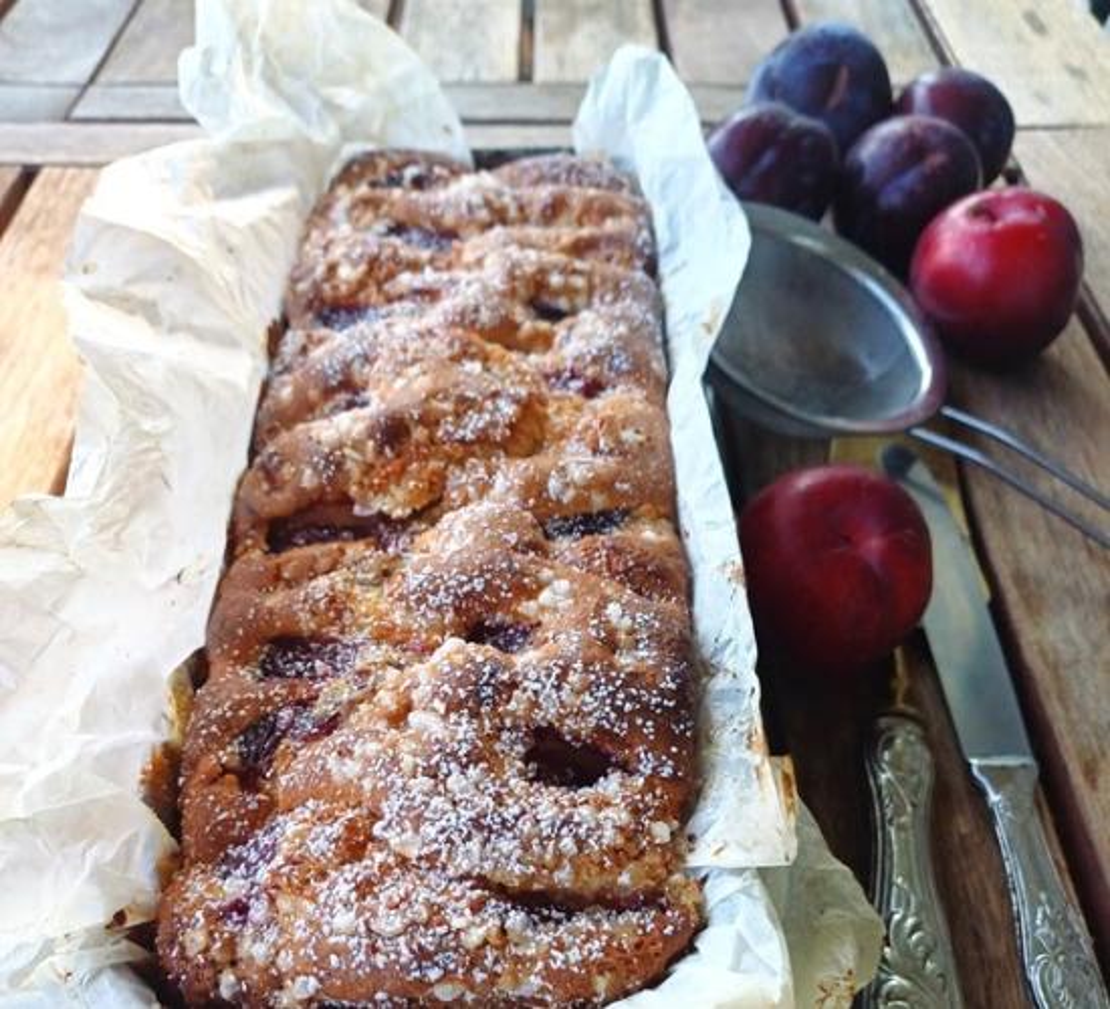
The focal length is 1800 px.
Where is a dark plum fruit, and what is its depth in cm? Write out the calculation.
Pixel: (903, 184)
Edge pixels: (854, 241), (951, 126)
Apparent size = sqrt((951 - 854)^2 + (241 - 126)^2) = 150 px
Real size ≈ 5.0 cm
Distance = focal length * real size / apparent size = 1800 * 5.0 / 150 = 60.0 cm
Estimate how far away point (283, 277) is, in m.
0.543
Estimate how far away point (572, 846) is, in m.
0.410
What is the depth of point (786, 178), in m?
0.592
